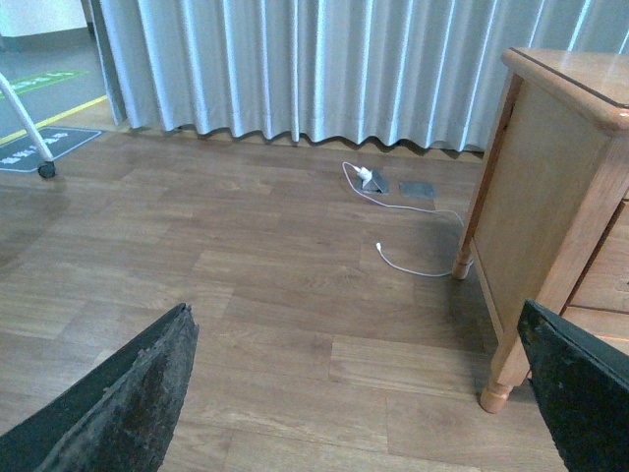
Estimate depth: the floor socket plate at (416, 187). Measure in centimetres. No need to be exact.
Somewhere near 144 cm.

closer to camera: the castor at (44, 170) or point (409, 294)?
The nearer one is point (409, 294).

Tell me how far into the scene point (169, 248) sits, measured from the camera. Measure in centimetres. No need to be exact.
Looks like 106 cm.

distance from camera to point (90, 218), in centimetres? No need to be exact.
It's 117 cm away.

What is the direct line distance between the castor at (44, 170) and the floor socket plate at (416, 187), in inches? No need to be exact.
It's about 52 in.

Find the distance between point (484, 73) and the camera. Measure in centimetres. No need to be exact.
Its depth is about 152 cm.

